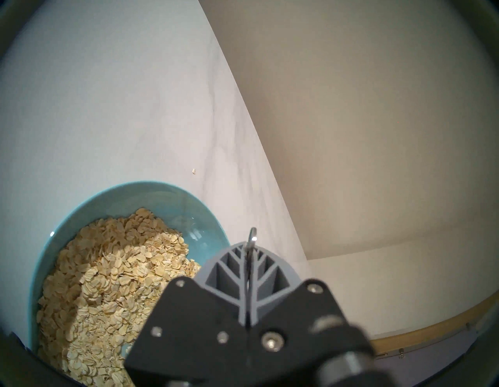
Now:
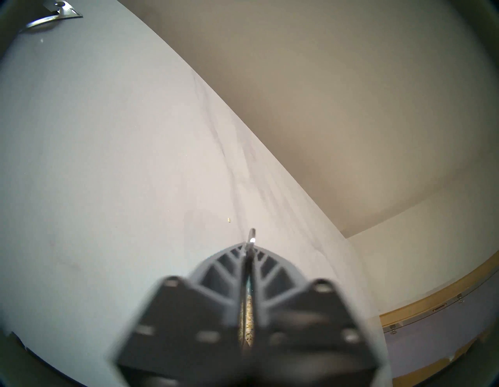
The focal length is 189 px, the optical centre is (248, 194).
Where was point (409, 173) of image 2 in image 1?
[387, 213]
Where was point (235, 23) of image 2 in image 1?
[271, 8]
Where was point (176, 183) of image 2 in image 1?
[147, 101]
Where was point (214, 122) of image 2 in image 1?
[216, 83]
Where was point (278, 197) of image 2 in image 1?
[255, 185]
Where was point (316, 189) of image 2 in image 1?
[294, 201]
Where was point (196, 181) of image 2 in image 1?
[172, 115]
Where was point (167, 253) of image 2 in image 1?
[98, 157]
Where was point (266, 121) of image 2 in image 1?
[267, 114]
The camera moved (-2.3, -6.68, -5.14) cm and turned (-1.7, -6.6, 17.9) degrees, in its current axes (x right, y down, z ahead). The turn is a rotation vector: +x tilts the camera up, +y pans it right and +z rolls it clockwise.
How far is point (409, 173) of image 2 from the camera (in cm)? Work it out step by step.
Match in image 1: (387, 213)
Lens distortion: too large to triangulate
Depth by eye ≈ 99.7 cm
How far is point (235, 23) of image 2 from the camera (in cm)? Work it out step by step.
Match in image 1: (271, 8)
Lens distortion: too large to triangulate
Depth by eye ≈ 61.4 cm
